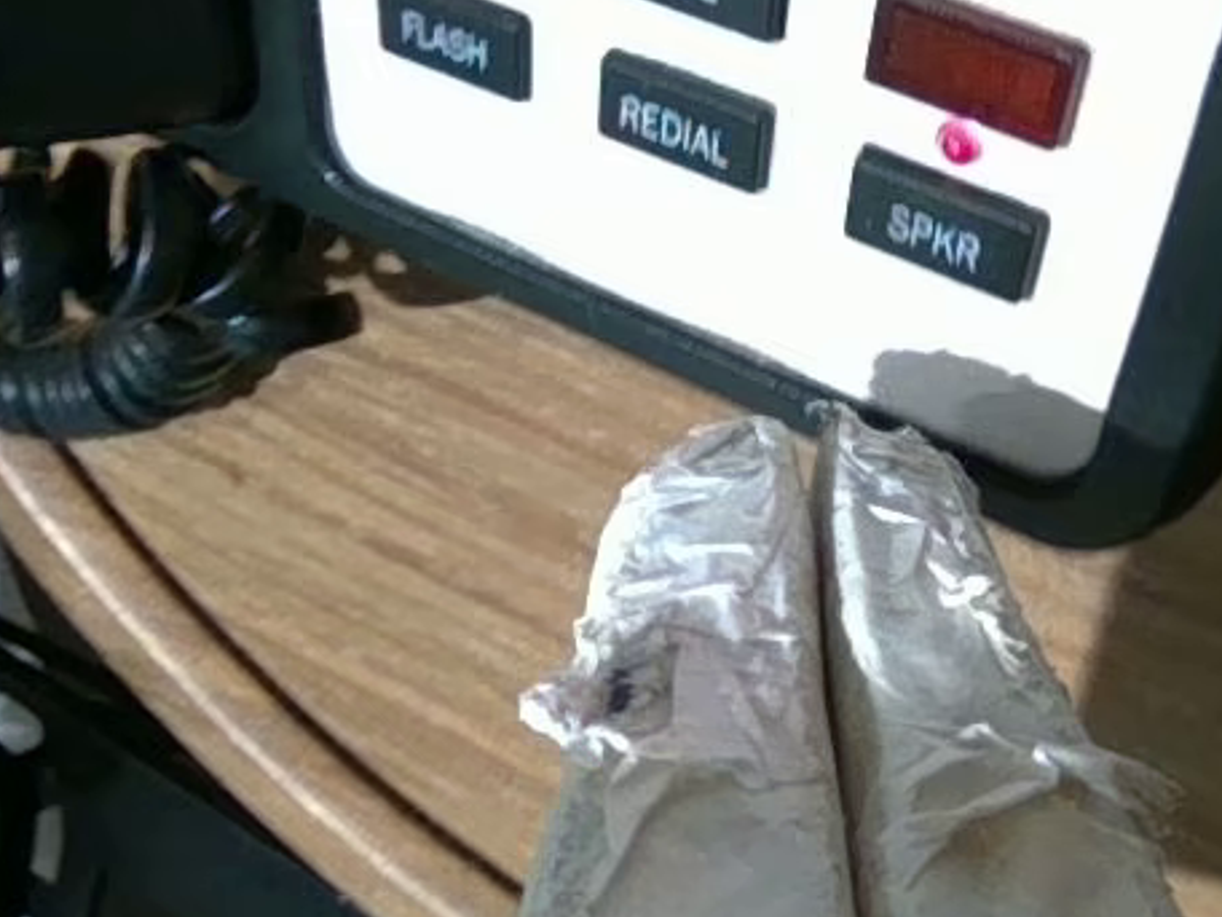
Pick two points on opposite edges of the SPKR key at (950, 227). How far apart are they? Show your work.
Real size: about 1.4 cm
Opposite edges: (850, 188), (1037, 262)
Size in pixels = sqrt((1037 - 850)^2 + (262 - 188)^2) = 201 px
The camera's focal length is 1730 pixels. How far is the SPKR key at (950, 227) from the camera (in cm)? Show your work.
Distance = focal length * real size / size in pixels = 1730 * 1.4 / 201 = 12.0 cm
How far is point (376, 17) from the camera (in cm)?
13.7
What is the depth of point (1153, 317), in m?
0.115
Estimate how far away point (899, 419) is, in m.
0.131
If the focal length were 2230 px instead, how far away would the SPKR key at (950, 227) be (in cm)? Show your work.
Distance = focal length * real size / size in pixels = 2230 * 1.4 / 201 = 15.5 cm
